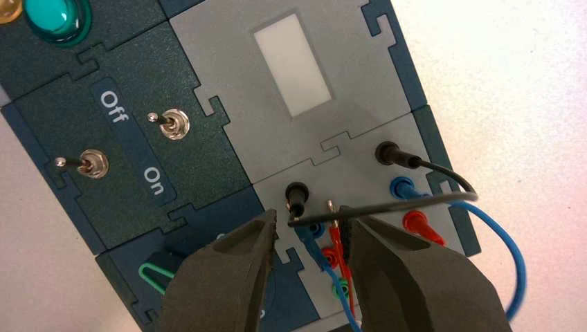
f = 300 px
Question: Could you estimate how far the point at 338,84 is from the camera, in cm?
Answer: 16

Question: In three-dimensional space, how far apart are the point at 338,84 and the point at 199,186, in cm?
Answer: 10

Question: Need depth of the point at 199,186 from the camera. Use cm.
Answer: 17

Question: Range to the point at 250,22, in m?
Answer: 0.15

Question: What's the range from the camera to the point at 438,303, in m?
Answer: 0.07

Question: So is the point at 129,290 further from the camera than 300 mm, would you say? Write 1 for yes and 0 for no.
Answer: 0

